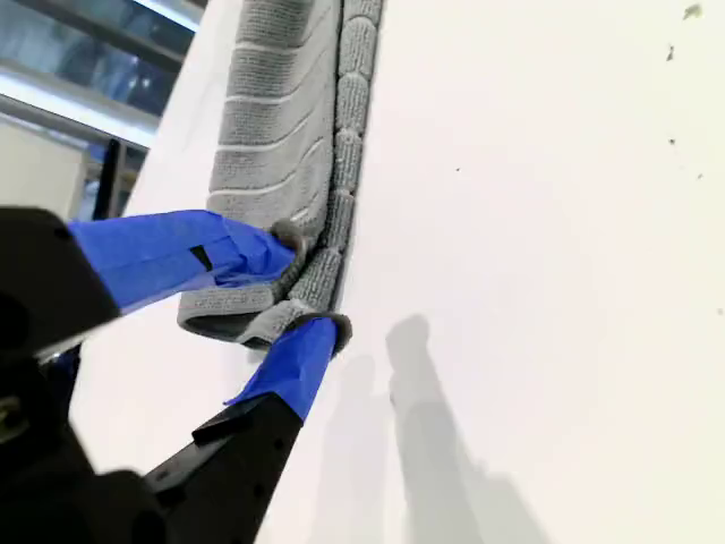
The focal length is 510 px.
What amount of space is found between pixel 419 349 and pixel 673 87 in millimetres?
84

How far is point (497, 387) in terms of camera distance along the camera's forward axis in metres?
0.119

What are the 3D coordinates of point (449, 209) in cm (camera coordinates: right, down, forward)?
(2.4, -1.8, 14.7)

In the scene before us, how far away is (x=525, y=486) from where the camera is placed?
108 mm

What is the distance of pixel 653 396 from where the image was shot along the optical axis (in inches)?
3.70

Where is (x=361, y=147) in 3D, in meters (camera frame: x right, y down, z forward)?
(-0.002, -0.046, 0.191)

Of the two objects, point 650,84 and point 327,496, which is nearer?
point 650,84

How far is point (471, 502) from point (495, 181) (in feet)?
0.259

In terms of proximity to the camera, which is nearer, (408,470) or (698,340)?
(698,340)

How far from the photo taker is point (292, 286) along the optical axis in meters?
0.170

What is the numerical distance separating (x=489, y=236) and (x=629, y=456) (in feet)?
0.195

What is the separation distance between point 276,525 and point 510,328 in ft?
0.343

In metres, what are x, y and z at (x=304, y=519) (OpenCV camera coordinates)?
(-0.019, 0.076, 0.157)

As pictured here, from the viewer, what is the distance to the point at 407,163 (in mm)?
168

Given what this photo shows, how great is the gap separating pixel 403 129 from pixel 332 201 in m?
0.035

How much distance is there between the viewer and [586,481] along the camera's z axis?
9.9 cm

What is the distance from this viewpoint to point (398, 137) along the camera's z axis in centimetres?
17.5

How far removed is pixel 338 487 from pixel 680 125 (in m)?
0.125

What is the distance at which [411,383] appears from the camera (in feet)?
0.457

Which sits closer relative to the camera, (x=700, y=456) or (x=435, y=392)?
(x=700, y=456)

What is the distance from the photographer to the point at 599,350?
0.103 m
